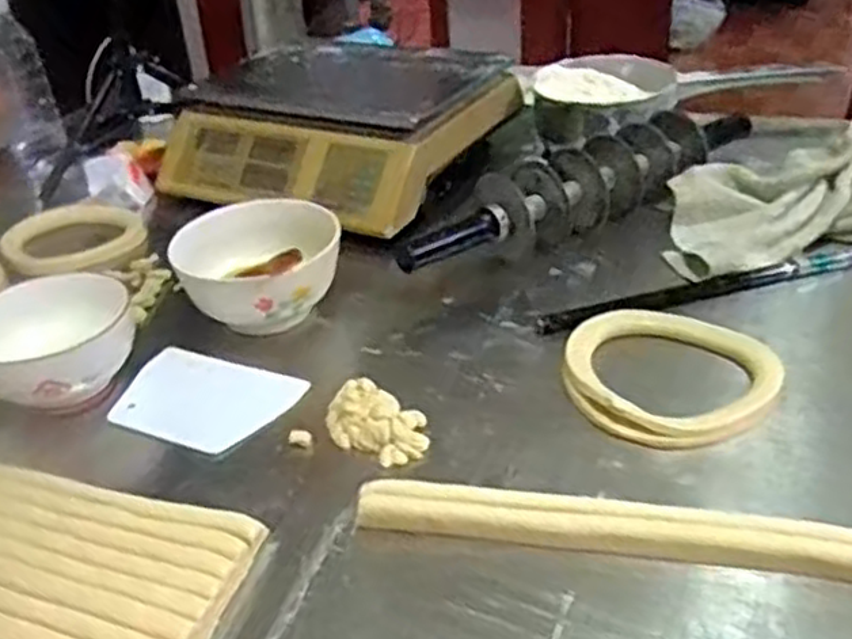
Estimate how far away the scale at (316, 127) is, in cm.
105.4
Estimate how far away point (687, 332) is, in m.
0.64
